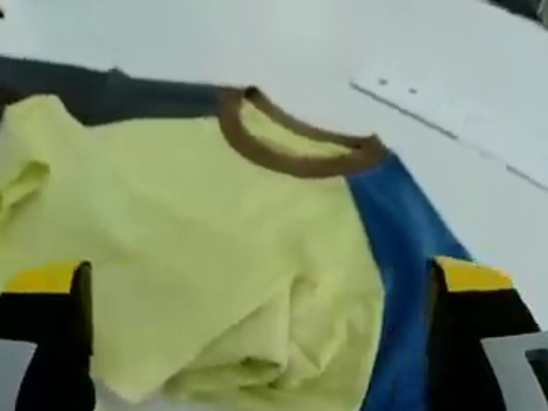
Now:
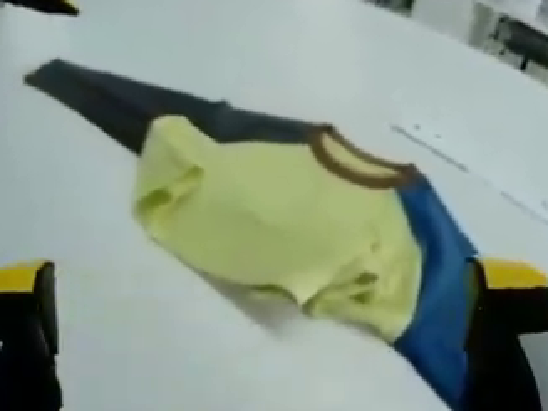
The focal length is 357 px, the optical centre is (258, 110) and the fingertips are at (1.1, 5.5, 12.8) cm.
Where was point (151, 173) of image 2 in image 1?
out of view
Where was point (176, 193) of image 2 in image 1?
[10, 200]
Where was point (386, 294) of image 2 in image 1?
[315, 373]
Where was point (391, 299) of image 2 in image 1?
[325, 380]
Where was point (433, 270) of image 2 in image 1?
[403, 316]
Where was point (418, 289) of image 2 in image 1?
[376, 352]
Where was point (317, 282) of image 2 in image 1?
[187, 354]
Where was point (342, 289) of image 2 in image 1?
[225, 378]
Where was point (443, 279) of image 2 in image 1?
[416, 326]
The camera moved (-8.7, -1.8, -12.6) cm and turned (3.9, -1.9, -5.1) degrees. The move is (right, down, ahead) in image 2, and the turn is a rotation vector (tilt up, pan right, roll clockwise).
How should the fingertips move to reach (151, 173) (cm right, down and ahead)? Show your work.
Same point in image 1: out of view, so can't triangulate
Estimated depth ≈ 33.9 cm
Right of the camera ≈ -10.6 cm
Down from the camera ≈ 6.3 cm
From the fingertips = (right, down, depth) - fingertips = (-10.6, 6.3, 33.9) - (1.1, 5.5, 12.8) = (-11.7, 0.8, 21.1) cm
Between the fingers? no
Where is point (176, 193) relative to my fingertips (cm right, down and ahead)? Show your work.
Same point in image 1: (10, 200)
Lens distortion: too large to triangulate
Estimated depth ≈ 31.5 cm
Right of the camera ≈ -7.5 cm
Down from the camera ≈ 7.7 cm
From the fingertips = (right, down, depth) - fingertips = (-7.5, 7.7, 31.5) - (1.1, 5.5, 12.8) = (-8.6, 2.2, 18.7) cm
Between the fingers? no
